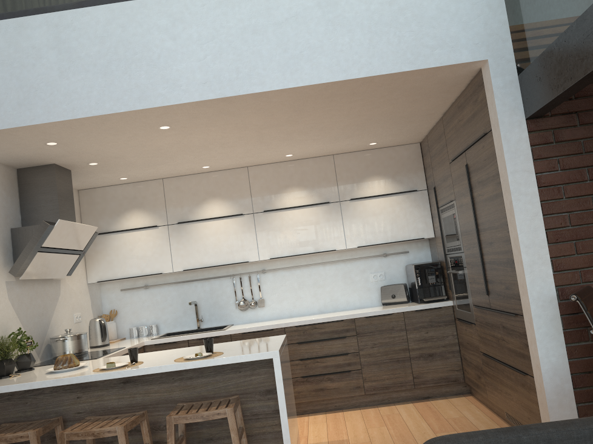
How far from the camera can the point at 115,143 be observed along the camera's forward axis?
12.9 feet

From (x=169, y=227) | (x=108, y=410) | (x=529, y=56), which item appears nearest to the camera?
(x=529, y=56)

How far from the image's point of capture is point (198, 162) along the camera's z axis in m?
4.88

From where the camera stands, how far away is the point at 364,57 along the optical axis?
327 cm

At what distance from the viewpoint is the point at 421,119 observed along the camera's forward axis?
14.5 ft

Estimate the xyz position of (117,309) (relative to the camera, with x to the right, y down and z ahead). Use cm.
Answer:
(-186, 91, 558)

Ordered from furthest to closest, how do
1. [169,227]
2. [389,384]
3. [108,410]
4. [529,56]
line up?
[169,227]
[389,384]
[108,410]
[529,56]

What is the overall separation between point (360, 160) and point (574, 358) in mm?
2808

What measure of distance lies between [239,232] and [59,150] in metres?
1.91

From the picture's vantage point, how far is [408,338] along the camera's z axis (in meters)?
4.89

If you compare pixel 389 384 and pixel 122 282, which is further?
pixel 122 282

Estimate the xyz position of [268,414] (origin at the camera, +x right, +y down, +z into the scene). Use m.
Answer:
(-0.17, 1.19, 3.31)

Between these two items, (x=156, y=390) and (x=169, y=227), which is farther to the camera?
(x=169, y=227)

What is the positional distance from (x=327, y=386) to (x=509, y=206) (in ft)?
8.18

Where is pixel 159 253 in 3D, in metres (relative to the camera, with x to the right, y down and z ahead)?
(-1.35, 0.31, 5.31)

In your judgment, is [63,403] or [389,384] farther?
[389,384]

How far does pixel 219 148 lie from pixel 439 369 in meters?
2.77

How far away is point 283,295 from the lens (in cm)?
554

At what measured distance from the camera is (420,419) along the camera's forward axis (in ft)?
14.1

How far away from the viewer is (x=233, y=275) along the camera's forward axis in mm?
5529

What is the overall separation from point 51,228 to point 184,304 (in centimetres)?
190

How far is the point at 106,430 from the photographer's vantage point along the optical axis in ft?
9.36

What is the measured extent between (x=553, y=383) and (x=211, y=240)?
329cm
